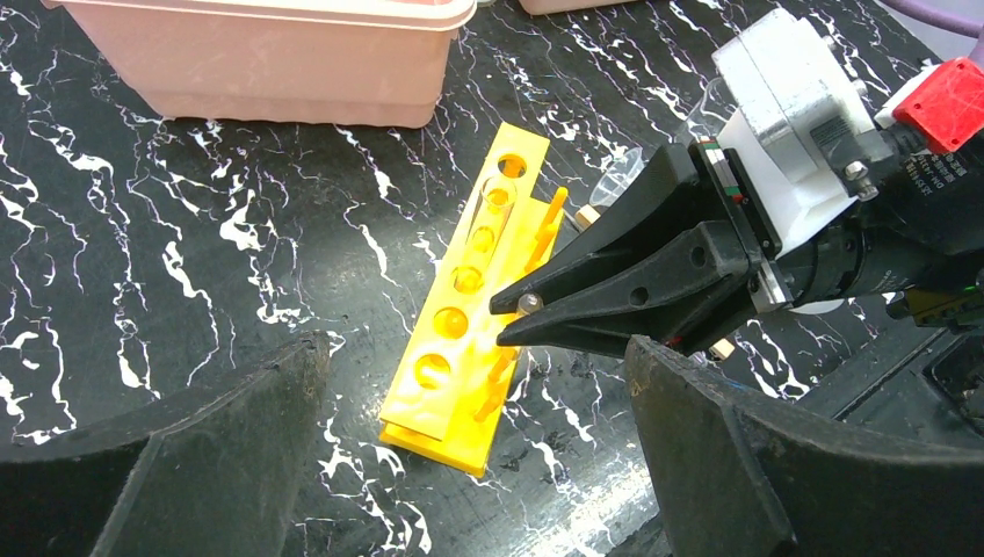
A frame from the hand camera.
Input: Determine if the yellow rack seen at (462, 319) is positioned left of the end effector. True or false?
Output: True.
Input: From this vantage point, how far off is the yellow rack seen at (462, 319)? Tell me briefly.
Output: I'd estimate 12.2 inches.
